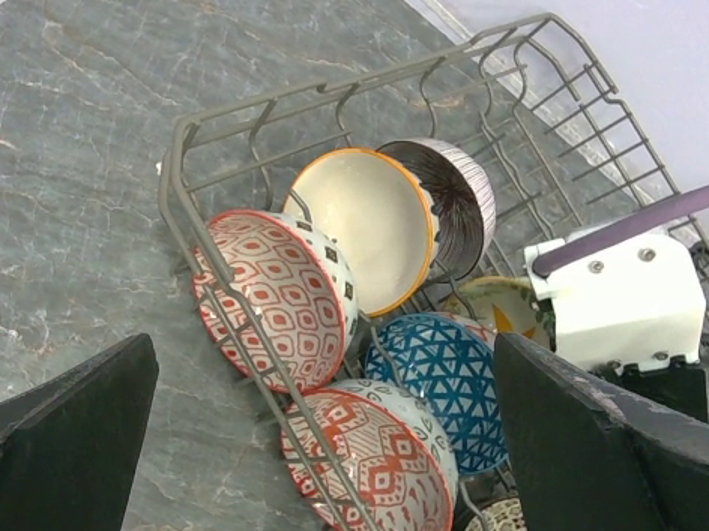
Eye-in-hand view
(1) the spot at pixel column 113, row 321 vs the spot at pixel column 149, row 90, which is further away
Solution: The spot at pixel column 149, row 90
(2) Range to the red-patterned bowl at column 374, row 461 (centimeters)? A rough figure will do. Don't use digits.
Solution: Thirty-three centimetres
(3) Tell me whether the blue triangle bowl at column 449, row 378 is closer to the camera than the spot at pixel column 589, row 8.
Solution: Yes
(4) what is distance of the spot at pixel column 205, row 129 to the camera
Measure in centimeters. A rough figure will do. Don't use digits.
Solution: Forty-four centimetres
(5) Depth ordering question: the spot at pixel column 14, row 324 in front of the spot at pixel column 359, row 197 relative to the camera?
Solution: Yes
